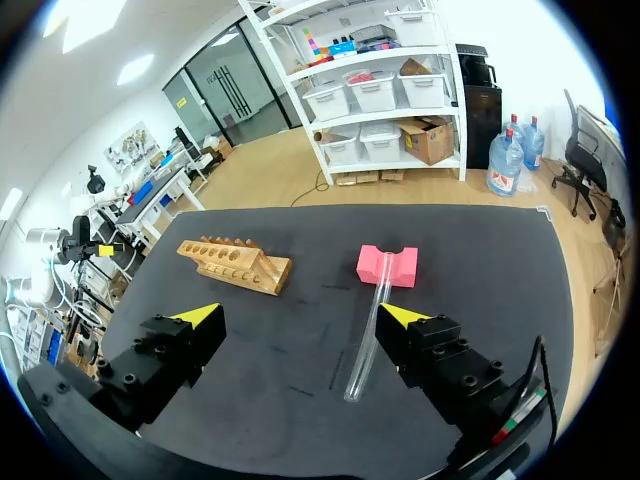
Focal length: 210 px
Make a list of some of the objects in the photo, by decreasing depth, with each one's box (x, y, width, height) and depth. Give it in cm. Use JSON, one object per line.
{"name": "white plastic storage bin", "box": [321, 124, 42, 41], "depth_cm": 152.7}
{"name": "white metal shelf", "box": [328, 150, 132, 24], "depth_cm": 137.3}
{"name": "white plastic storage bin", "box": [360, 122, 41, 41], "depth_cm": 132.9}
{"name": "white plastic storage bin", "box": [302, 82, 47, 39], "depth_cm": 124.2}
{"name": "brown cardboard box", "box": [395, 117, 59, 48], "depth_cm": 113.8}
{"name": "white metal shelf", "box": [310, 96, 148, 35], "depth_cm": 107.8}
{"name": "white plastic storage bin", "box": [348, 72, 48, 40], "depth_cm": 106.9}
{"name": "white plastic storage bin", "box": [398, 74, 48, 34], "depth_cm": 92.4}
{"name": "wooden test tube rack", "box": [177, 236, 115, 59], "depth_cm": 30.2}
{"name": "pink foam block", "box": [357, 245, 61, 43], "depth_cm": 27.4}

